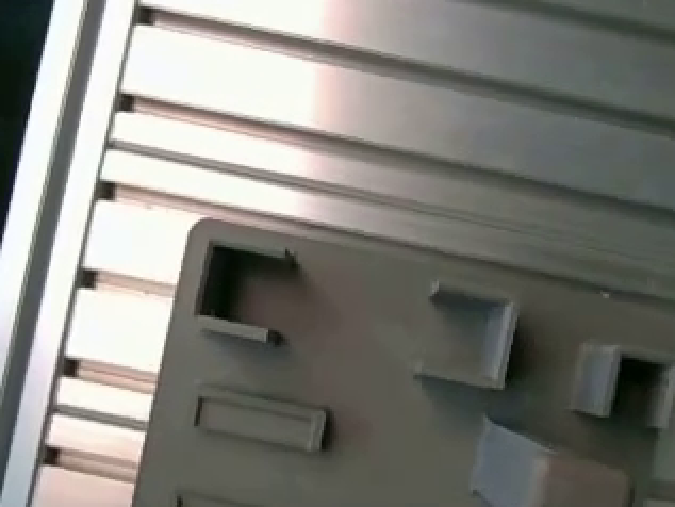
depth from camera for the grey holder plate at (392, 439)
(A) 0.357m
(B) 0.548m
(C) 0.233m
(D) 0.842m
=> (A) 0.357m
depth from camera for point (224, 286)
(A) 0.166m
(B) 0.361m
=> (B) 0.361m
depth from camera for point (273, 37)
(A) 0.560m
(B) 0.388m
(C) 0.810m
=> (B) 0.388m
depth from camera for point (326, 77)
(A) 0.567m
(B) 0.384m
=> (B) 0.384m
depth from camera for point (514, 399)
(A) 0.360m
(B) 0.765m
(C) 0.525m
=> (A) 0.360m
